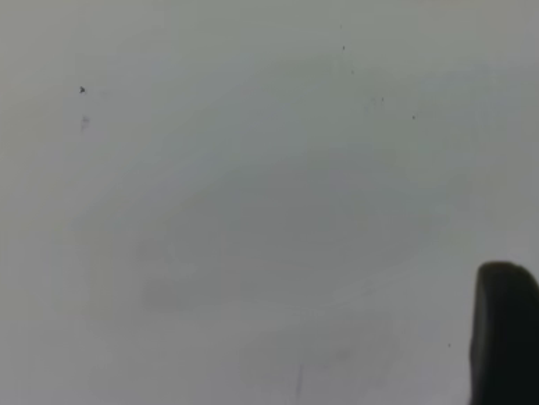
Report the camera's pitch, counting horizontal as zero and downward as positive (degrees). 67
